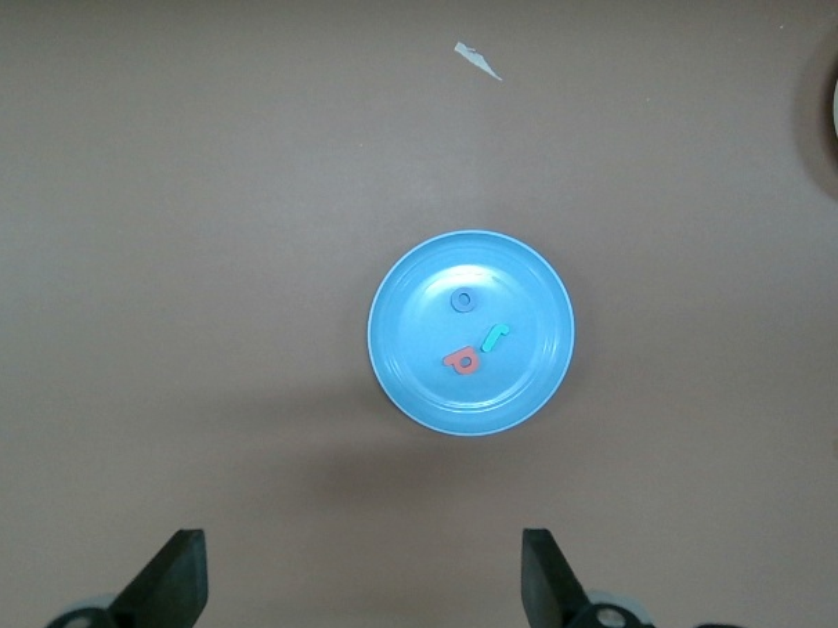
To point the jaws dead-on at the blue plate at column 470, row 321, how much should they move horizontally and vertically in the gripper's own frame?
80 mm right and 46 mm up
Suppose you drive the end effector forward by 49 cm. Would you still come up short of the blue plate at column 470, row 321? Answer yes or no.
no
